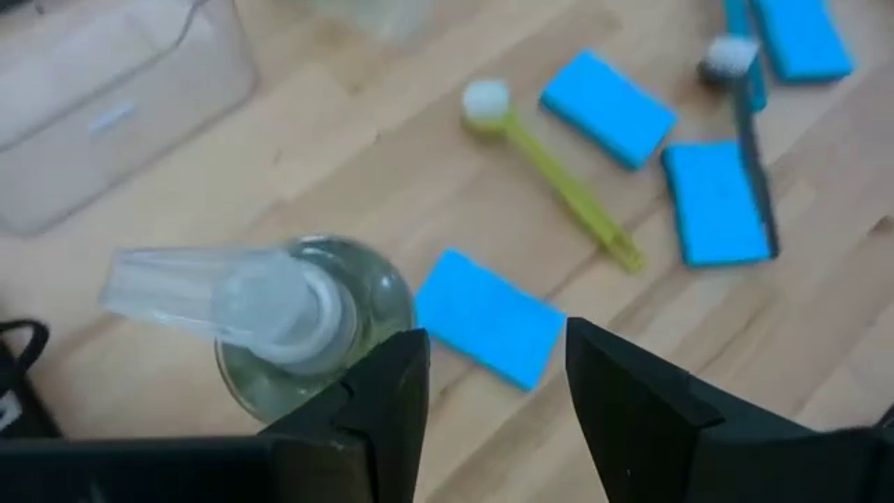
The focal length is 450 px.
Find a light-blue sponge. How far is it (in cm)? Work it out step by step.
Pixel: (591, 97)
Opposite edges: (560, 72), (658, 145)
Apparent size = sqrt((658 - 560)^2 + (145 - 72)^2) = 122 px
Real size ≈ 10.3 cm
Depth = focal length * real size / apparent size = 450 * 10.3 / 122 = 38.0 cm
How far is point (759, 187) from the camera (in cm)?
37.0
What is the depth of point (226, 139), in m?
0.370
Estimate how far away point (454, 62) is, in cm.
40.6
